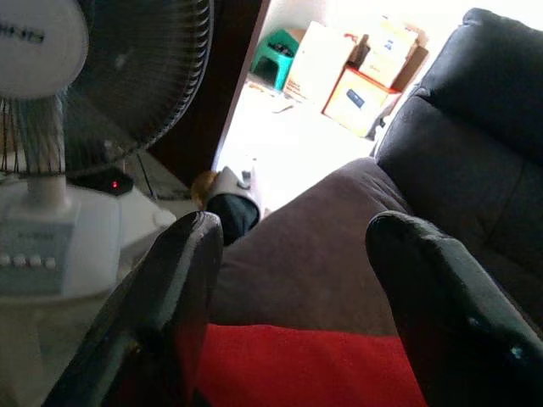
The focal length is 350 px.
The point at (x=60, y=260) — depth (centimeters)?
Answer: The point at (x=60, y=260) sits about 51.5 cm away.
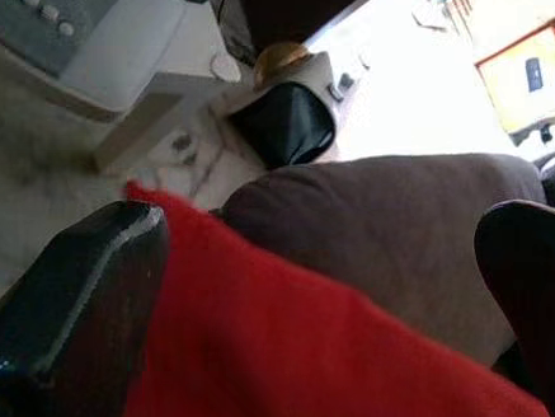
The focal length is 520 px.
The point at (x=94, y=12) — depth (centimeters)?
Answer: The point at (x=94, y=12) sits about 50.5 cm away.
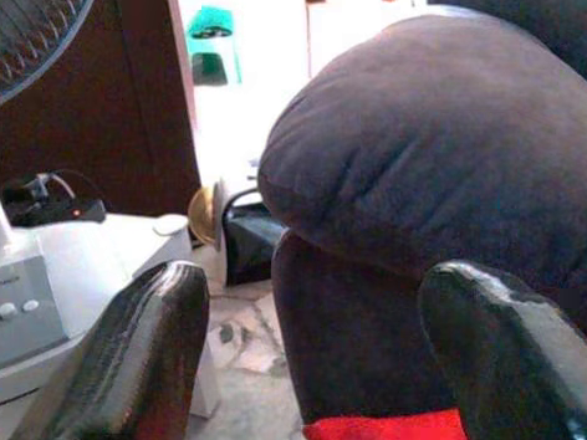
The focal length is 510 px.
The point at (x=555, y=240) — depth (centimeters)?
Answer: The point at (x=555, y=240) sits about 26.3 cm away.
